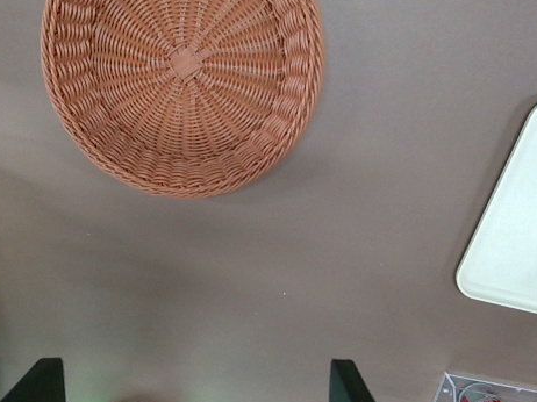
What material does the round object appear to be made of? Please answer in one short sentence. It appears to be made of woven wicker or a similar wicker-like material.
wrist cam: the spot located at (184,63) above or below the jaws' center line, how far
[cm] up 17.0 cm
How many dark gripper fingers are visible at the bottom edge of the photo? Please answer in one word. Two
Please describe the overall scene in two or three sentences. A round, woven, reddish-brown basket rests on a plain greyish-brown surface, near the top of the view. A pale object with a rounded corner is partly visible at the right edge, and part of a clear object appears in the lower right corner. Two dark gripper fingers extend into view from the bottom edge.
